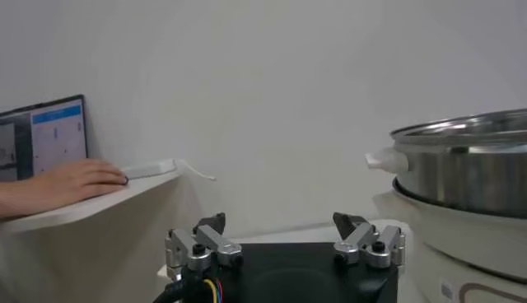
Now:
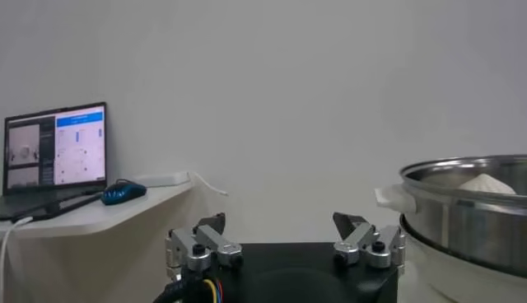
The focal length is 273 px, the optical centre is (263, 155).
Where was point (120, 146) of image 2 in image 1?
[102, 139]
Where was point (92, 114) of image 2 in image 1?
[69, 108]
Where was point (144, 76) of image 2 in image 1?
[121, 64]
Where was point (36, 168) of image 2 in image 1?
[14, 169]
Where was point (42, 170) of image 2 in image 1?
[20, 171]
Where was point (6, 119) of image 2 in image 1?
out of view
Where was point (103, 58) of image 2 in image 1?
[76, 49]
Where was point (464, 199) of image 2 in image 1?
[457, 146]
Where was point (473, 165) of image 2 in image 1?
[465, 126]
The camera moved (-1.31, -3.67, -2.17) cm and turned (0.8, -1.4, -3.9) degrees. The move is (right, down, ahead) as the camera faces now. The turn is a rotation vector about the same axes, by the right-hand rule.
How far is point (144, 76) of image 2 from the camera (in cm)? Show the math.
In image 1: (121, 64)
Lens distortion: small
Corrected for the turn = (121, 64) rotated by (-0.8, 1.4, 3.9) degrees = (136, 60)
Parallax in y = 60 − 76 = -16 px
Pixels from centre = 60 − 155 = -95 px
Depth = (focal length × move down − pixels from centre × move ahead) ÷ parallax = (273 × (-3.67) − (-95) × (-2.17)) ÷ (-16) = (-1001.91 − 206.15) ÷ (-16) = -1208.06 ÷ (-16) = 75.5 cm
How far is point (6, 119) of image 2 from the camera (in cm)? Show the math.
In image 1: out of view, so can't triangulate
Estimated depth ≈ 83.2 cm
